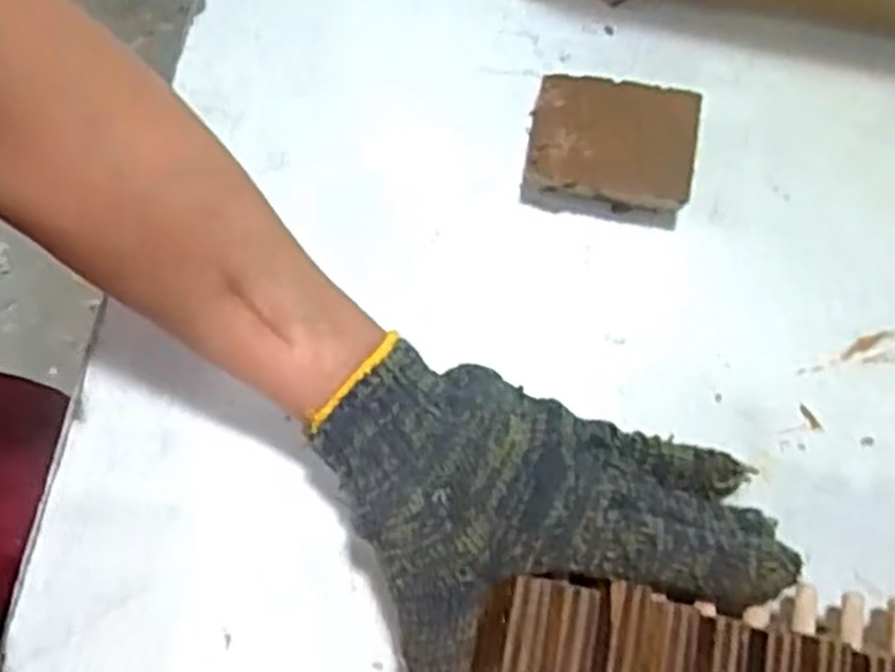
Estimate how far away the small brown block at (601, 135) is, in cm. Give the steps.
Edge pixels: (529, 131), (696, 155)
Physical span ≈ 7.3 cm
Span in pixels = sqrt((696 - 529)^2 + (155 - 131)^2) = 169 px
Focal length ≈ 920 px
Depth = focal length * physical span / span in pixels = 920 * 7.3 / 169 = 39.7 cm
